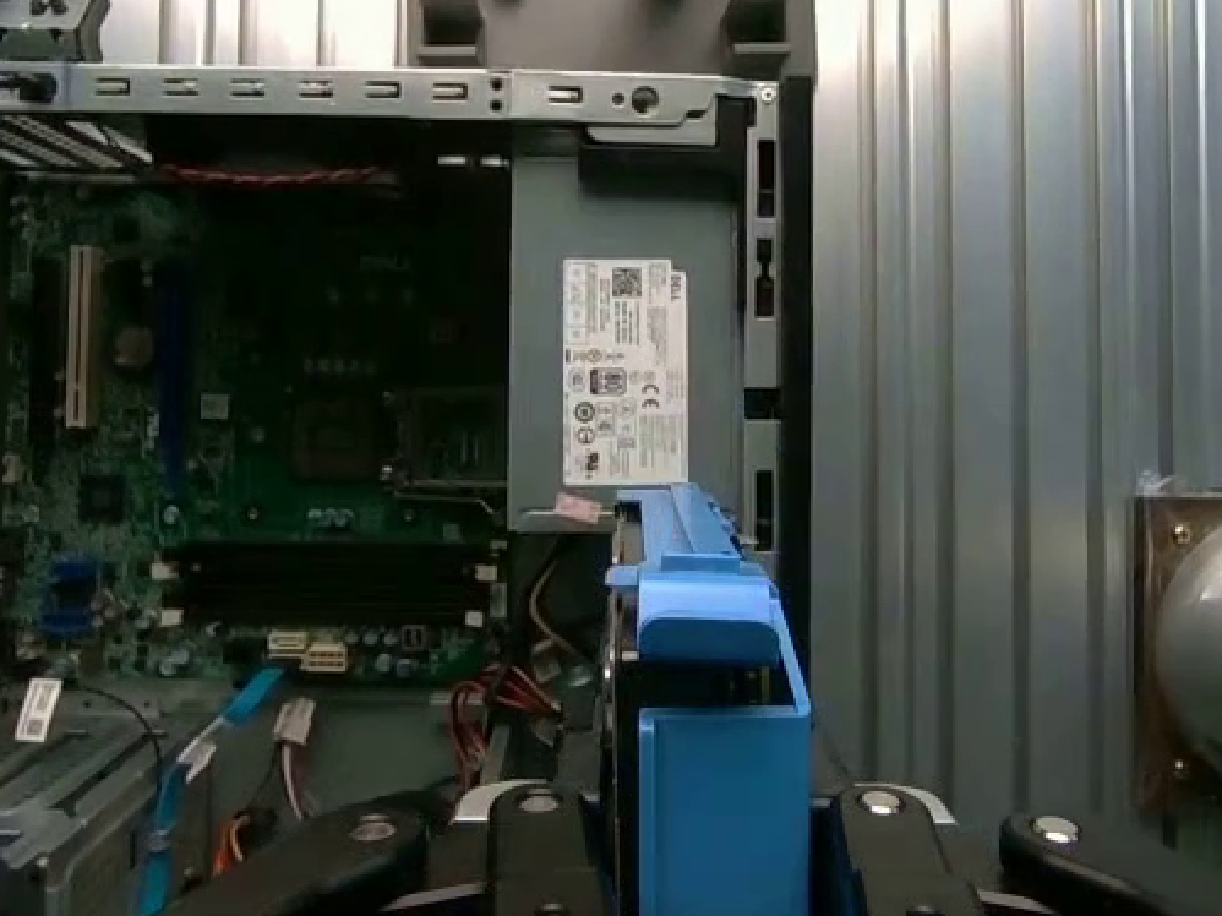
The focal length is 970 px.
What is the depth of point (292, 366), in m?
0.465
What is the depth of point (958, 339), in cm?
50.0
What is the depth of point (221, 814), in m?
0.457
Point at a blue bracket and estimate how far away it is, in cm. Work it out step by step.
Position in the image: (721, 772)
Endpoints: (640, 716), (809, 701)
Apparent size = √((809 - 640)² + (716 - 701)²) = 170 px
Physical size ≈ 2.0 cm
Distance = focal length · physical size / apparent size = 970 · 2.0 / 170 = 11.4 cm
